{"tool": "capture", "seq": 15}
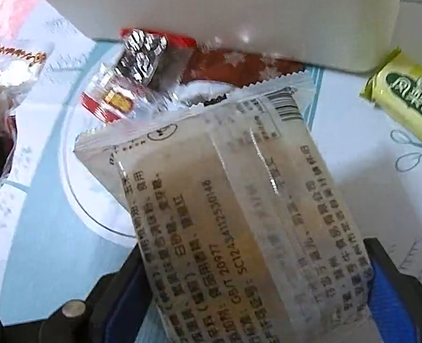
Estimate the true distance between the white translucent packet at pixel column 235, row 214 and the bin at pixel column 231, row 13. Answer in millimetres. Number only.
141
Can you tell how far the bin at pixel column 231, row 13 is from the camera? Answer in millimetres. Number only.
187
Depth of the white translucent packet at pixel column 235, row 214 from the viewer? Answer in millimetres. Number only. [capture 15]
97
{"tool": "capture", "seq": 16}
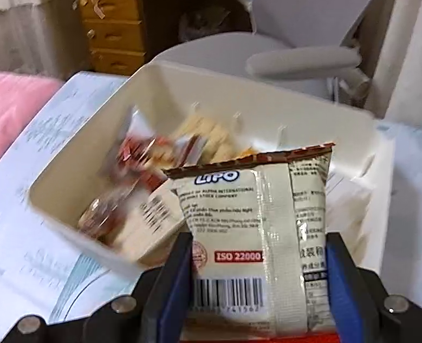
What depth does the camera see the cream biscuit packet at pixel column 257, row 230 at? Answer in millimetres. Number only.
114
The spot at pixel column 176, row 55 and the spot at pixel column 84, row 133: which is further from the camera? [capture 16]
spot at pixel column 176, row 55
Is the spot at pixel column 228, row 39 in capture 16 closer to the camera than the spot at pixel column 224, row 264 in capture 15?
no
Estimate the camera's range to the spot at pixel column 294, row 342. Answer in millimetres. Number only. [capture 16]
101
